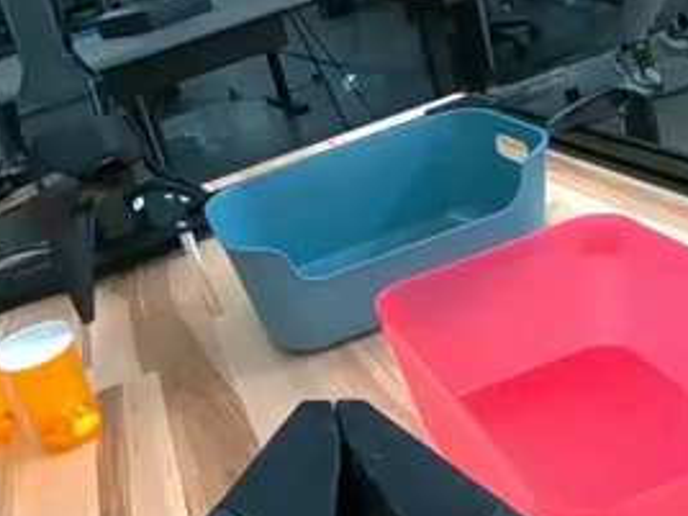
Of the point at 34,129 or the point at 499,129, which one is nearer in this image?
the point at 34,129

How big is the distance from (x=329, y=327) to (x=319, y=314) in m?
0.012

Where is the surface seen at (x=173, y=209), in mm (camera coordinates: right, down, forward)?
(-160, -45, 768)

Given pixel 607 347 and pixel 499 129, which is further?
pixel 499 129

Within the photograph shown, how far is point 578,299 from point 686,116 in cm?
308.7

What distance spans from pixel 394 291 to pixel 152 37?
858 millimetres

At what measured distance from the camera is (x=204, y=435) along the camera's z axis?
0.449m

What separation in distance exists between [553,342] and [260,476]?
0.370m

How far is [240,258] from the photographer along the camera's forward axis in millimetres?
473

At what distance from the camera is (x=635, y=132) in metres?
0.704

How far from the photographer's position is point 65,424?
0.468 m

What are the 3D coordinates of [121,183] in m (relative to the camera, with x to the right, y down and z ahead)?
(-0.123, -0.041, 0.453)

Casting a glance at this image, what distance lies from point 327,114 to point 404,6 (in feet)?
3.266

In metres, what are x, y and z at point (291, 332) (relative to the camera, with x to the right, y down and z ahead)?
(-0.032, 0.045, 0.495)

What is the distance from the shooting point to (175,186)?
77.2 cm

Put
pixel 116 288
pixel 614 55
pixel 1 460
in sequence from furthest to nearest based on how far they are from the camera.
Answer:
1. pixel 614 55
2. pixel 116 288
3. pixel 1 460

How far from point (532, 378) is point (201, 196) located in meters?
0.445

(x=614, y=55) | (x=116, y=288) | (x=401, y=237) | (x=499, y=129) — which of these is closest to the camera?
(x=499, y=129)

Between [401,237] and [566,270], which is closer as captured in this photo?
[566,270]

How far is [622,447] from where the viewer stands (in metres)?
0.360

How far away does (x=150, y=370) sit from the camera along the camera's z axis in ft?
1.775

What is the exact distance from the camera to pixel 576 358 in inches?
16.99

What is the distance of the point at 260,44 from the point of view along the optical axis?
111.5 cm
